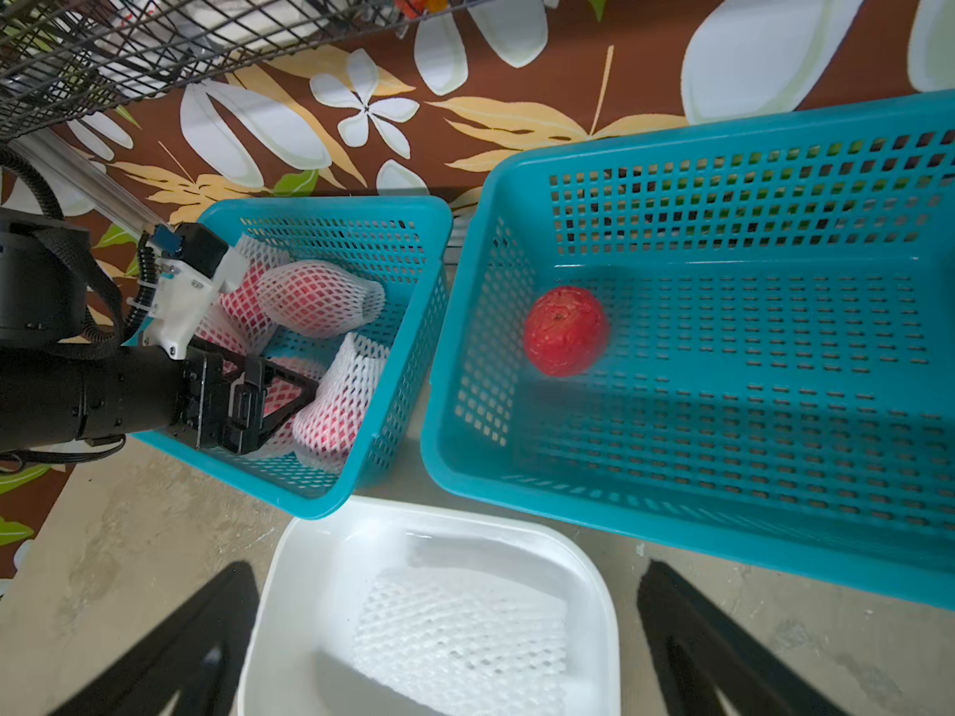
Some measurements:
To reach the single bare red apple, the white tub at (301,558) would have to move horizontally in the image, toward the right.
The vertical direction in the picture that takes the white tub at (301,558) to the single bare red apple is up.
